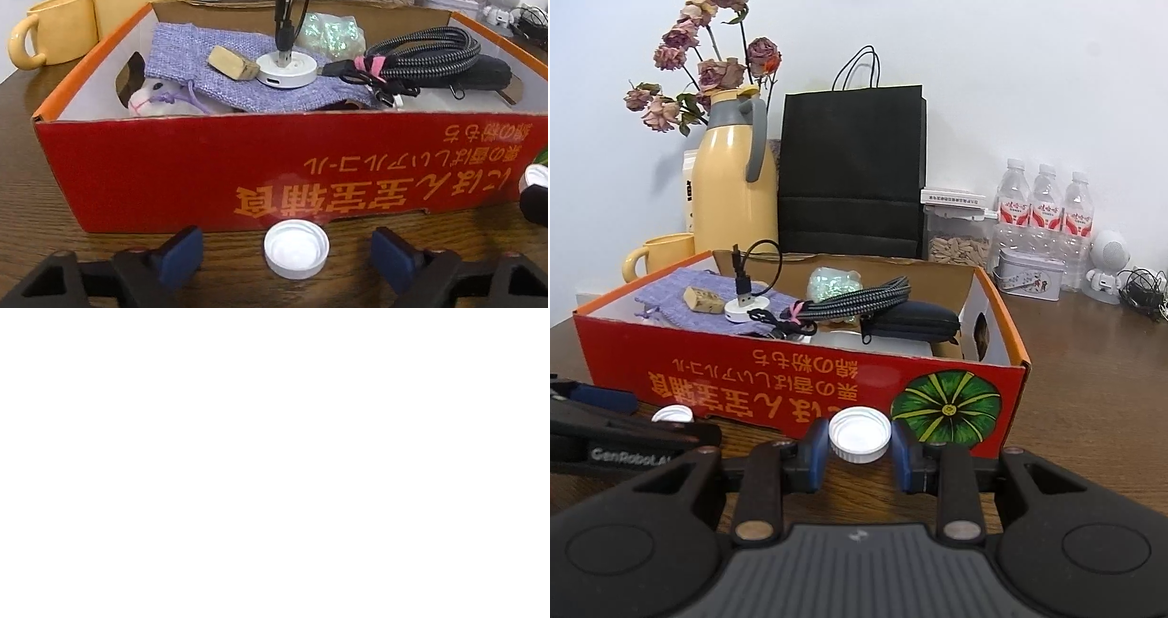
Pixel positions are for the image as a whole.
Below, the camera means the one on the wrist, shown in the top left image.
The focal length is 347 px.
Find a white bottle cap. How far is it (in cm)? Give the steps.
Position in the image: (296, 249)
Edges: (263, 249), (329, 249)
Size in pixels = 329 − 263 = 66 px
True size ≈ 3.1 cm
Distance from the camera = focal length × true size / size in pixels = 347 × 3.1 / 66 = 16.3 cm
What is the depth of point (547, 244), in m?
0.164
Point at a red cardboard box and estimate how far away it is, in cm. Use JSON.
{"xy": [290, 162], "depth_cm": 14.4}
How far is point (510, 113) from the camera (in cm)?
14.3
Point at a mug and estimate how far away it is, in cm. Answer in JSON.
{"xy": [55, 33], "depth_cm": 33.9}
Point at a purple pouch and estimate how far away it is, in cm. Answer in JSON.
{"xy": [179, 54], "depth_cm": 18.4}
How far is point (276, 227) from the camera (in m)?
0.164
